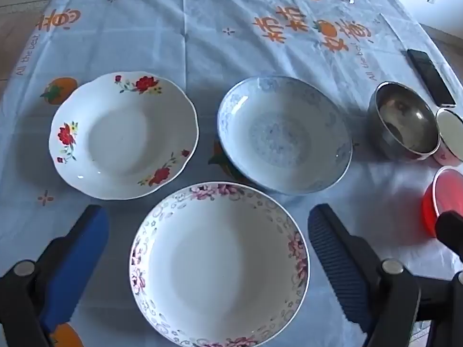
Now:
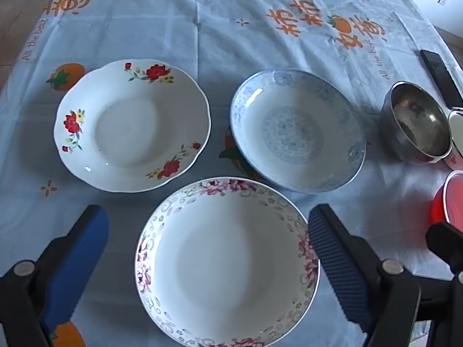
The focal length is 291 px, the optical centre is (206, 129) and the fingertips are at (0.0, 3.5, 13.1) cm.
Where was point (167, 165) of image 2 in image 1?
[158, 172]
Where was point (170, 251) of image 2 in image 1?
[163, 255]
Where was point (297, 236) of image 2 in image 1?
[287, 237]
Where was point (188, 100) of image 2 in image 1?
[176, 109]
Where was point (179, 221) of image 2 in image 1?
[171, 226]
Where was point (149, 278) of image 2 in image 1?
[143, 281]
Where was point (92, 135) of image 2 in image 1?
[85, 146]
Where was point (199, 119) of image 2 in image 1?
[187, 127]
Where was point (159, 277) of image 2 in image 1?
[153, 280]
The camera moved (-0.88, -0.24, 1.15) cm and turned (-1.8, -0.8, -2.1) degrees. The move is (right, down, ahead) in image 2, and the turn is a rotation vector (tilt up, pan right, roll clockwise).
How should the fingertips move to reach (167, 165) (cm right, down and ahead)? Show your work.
In image 1: (158, 172)
Lens distortion: small
Without the rotation = (158, 172) rotated by (1.8, 0.8, 2.1) degrees = (161, 161)
Shift in x = 161 - 167 = -6 px, too small to triangulate
Depth by eye ≈ 29.8 cm
Right of the camera = (x - centre x) · depth / focal length = (167 - 206) · 29.8 / 291 = -4.0 cm
Down from the camera = (y - centre y) · depth / focal length = (165 - 129) · 29.8 / 291 = 3.7 cm
Offset = (right, down, depth) - fingertips = (-4.0, 3.7, 29.8) - (0.0, 3.5, 13.1) = (-4.0, 0.2, 16.7) cm
Between the fingers? no
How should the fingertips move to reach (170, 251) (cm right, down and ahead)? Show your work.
In image 1: (163, 255)
Lens distortion: too large to triangulate
Depth by eye ≈ 26.4 cm
Right of the camera ≈ -3.5 cm
Down from the camera ≈ 11.8 cm
Offset = (right, down, depth) - fingertips = (-3.5, 11.8, 26.4) - (0.0, 3.5, 13.1) = (-3.5, 8.3, 13.3) cm
Between the fingers? no
